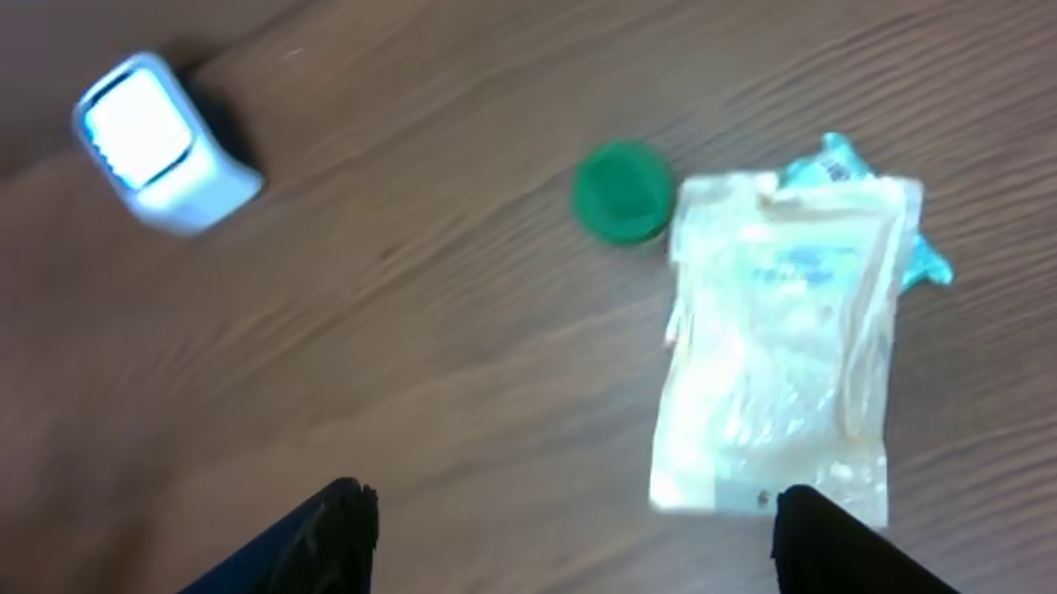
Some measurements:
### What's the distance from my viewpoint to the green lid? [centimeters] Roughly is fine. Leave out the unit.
39

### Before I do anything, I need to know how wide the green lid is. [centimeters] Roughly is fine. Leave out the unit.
6

